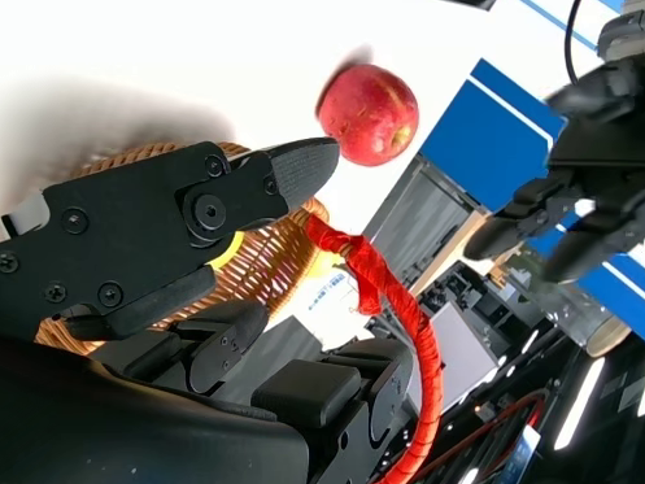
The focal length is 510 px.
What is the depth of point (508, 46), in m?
1.12
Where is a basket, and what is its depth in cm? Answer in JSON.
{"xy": [265, 267], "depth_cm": 35.6}
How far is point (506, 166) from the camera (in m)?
1.21
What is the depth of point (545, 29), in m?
1.05
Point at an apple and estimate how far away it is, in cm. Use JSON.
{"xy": [370, 112], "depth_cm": 39.0}
